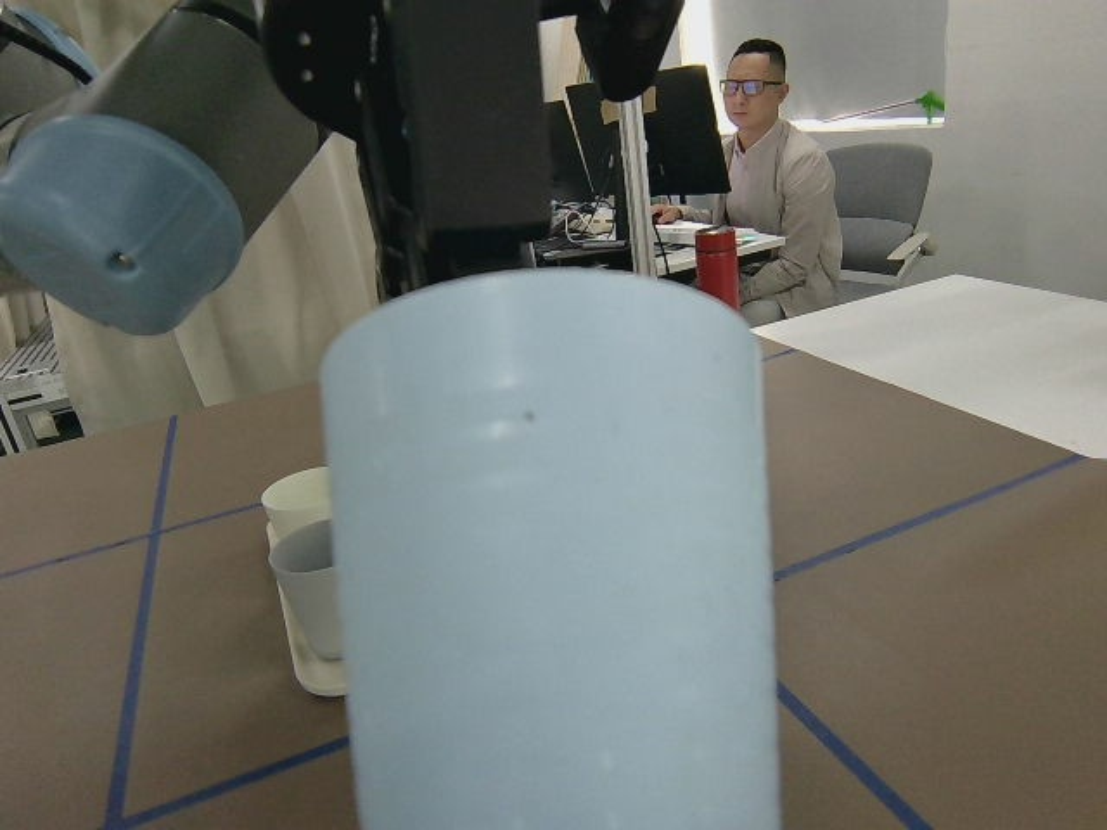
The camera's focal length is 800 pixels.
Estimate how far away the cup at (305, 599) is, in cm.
57.6
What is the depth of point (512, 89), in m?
0.19
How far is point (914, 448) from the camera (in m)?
0.76
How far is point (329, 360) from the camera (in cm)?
15.2
